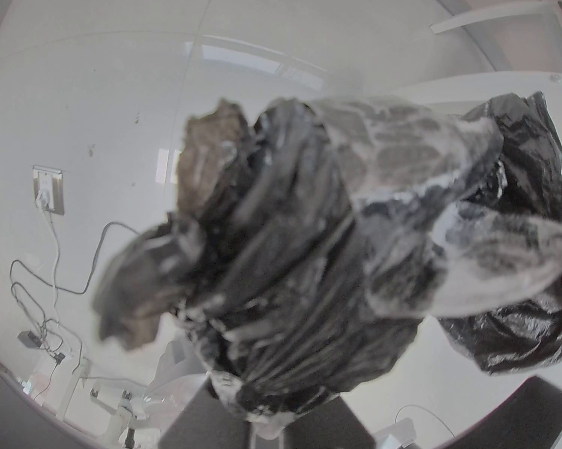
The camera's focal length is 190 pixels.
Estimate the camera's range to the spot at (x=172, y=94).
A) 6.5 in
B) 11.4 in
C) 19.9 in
B)
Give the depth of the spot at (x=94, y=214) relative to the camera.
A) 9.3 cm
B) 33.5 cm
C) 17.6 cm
B)
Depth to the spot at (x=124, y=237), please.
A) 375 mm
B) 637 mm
A)
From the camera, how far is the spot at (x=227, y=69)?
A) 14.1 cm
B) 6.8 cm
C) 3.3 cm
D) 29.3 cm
D)
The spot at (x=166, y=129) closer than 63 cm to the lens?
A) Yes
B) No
A)
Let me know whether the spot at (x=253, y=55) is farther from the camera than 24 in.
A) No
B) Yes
A)
